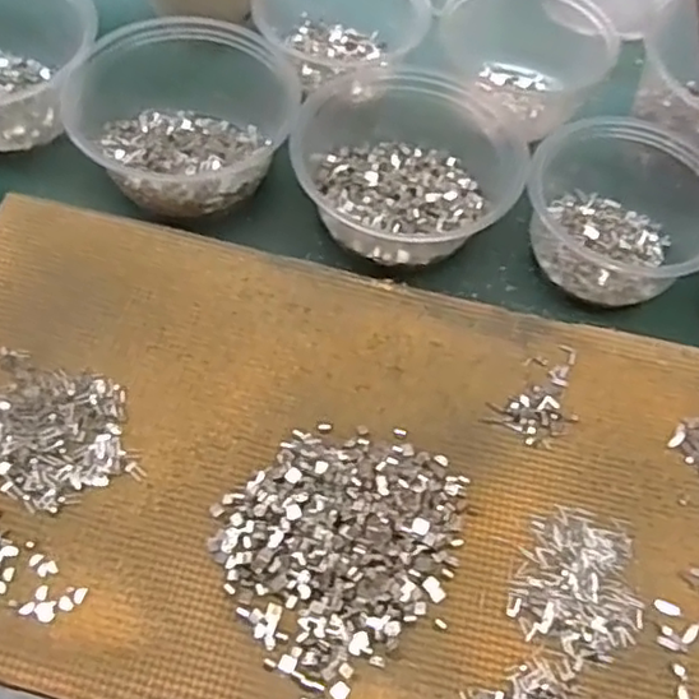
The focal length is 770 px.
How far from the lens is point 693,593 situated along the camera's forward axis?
0.372 metres

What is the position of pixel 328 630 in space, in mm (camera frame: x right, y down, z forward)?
(-10, 130, 343)

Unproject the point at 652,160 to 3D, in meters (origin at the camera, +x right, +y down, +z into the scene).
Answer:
(0.197, -0.122, 0.517)

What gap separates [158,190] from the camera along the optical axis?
0.449 meters

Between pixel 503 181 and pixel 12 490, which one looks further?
pixel 503 181

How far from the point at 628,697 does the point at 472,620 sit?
0.248 feet

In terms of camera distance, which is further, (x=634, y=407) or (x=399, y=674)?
(x=634, y=407)

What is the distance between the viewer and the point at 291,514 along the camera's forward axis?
1.187 ft

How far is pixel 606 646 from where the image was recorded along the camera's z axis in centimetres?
35.3

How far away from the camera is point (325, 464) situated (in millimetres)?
382

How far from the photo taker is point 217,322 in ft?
1.433

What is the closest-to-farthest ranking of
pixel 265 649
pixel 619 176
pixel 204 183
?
pixel 265 649 < pixel 204 183 < pixel 619 176

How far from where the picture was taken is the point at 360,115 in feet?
1.631

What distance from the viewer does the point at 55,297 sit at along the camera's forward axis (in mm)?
437

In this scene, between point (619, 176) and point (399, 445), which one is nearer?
point (399, 445)

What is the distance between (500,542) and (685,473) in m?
0.109

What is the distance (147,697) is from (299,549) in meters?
0.093

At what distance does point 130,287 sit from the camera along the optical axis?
44.5 cm

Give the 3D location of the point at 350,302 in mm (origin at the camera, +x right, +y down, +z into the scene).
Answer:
(-1, -26, 450)

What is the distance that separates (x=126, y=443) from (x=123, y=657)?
106 mm

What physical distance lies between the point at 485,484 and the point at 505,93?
11.89 inches

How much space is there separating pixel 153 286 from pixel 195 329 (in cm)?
4.0

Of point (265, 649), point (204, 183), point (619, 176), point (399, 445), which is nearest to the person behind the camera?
point (265, 649)
